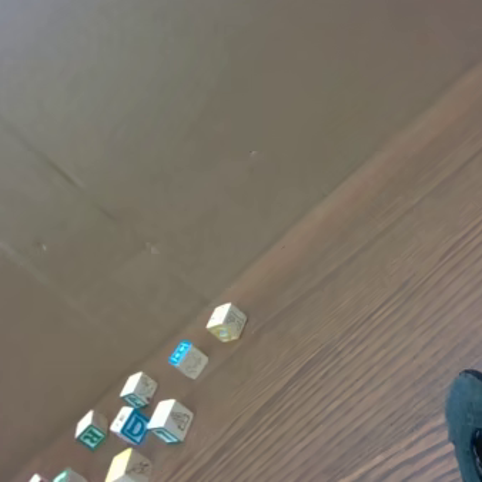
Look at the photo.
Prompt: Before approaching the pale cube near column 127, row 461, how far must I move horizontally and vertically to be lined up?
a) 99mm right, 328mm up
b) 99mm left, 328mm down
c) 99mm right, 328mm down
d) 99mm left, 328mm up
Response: b)

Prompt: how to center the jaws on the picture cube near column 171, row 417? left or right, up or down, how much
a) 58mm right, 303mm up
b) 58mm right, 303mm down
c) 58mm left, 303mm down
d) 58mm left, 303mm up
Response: c)

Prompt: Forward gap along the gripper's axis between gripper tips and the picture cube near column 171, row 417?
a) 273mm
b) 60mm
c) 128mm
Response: a)

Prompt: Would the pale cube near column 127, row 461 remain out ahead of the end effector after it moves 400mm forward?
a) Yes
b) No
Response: b)

